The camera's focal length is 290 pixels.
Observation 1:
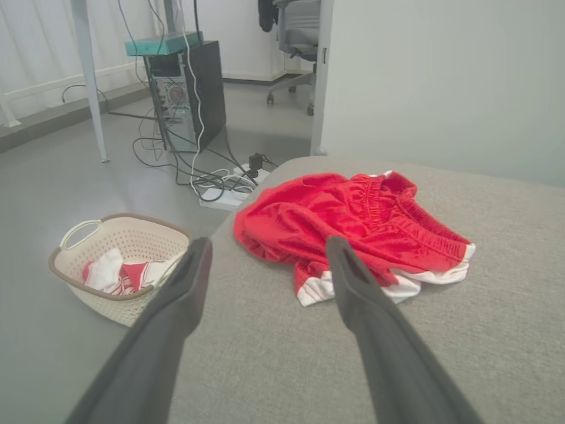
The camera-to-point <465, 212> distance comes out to 367 mm.
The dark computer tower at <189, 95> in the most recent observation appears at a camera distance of 1288 mm.
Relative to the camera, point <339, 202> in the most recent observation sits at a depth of 330 mm.
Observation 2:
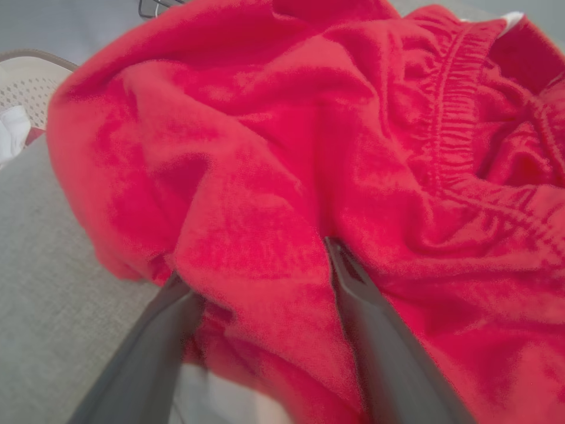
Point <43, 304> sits 99 mm from the camera.
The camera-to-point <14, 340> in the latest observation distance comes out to 93 mm.
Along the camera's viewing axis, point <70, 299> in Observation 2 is 100 mm out.
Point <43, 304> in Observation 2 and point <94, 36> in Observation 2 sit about 1161 mm from each other.
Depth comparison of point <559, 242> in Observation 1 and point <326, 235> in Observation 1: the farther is point <559, 242> in Observation 1.
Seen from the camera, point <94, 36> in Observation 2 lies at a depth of 917 mm.
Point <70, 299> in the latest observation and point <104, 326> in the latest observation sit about 18 mm from each other.
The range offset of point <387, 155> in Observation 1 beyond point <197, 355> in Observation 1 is 558 mm.
